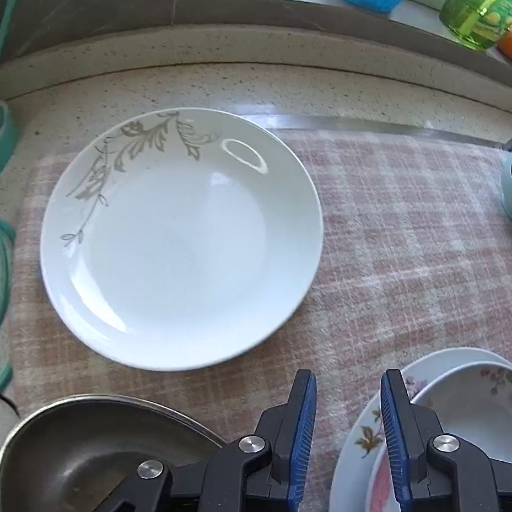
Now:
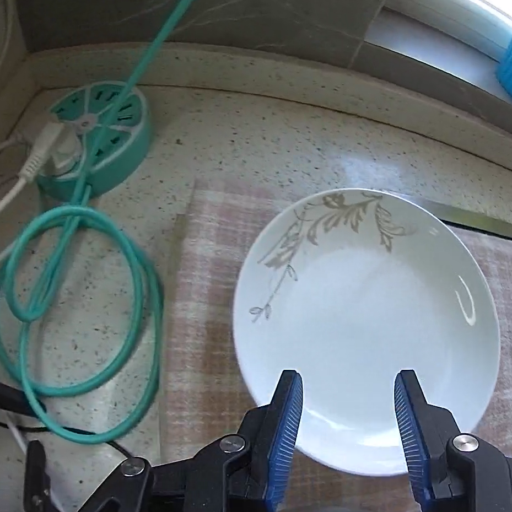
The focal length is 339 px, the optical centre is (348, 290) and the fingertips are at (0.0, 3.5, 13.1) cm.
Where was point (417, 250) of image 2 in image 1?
[226, 151]
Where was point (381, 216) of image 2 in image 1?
[184, 131]
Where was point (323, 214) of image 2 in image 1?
[125, 143]
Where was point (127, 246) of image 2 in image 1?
out of view
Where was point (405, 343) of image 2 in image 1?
[220, 238]
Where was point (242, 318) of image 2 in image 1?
[50, 244]
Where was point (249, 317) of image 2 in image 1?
[61, 242]
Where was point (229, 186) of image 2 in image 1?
[61, 149]
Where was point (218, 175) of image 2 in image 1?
[59, 146]
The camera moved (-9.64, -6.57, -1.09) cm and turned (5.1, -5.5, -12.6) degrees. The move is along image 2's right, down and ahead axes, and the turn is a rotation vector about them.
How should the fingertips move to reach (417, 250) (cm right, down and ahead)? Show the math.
Match in image 1: (226, 151)
Lens distortion: too large to triangulate
Estimated depth ≈ 24.7 cm
Right of the camera = (x − centre x) × depth / focal length = (417 − 348) × 24.7 / 339 = 5.0 cm
Down from the camera = (y − centre y) × depth / focal length = (250 − 290) × 24.7 / 339 = -2.9 cm
Offset = (right, down, depth) − fingertips = (5.0, -2.9, 24.7) − (0.0, 3.5, 13.1) = (5.0, -6.4, 11.6) cm
Would closing now pinch that exact spot? no
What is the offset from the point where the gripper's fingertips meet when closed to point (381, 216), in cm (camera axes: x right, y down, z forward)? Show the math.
Match in image 1: (184, 131)
Lens distortion: too large to triangulate
Estimated depth ≈ 23.7 cm
Right of the camera = (x − centre x) × depth / focal length = (381 − 348) × 23.7 / 339 = 2.3 cm
Down from the camera = (y − centre y) × depth / focal length = (216 − 290) × 23.7 / 339 = -5.2 cm
Offset = (right, down, depth) − fingertips = (2.3, -5.2, 23.7) − (0.0, 3.5, 13.1) = (2.3, -8.7, 10.6) cm
Would closing now pinch that exact spot? no
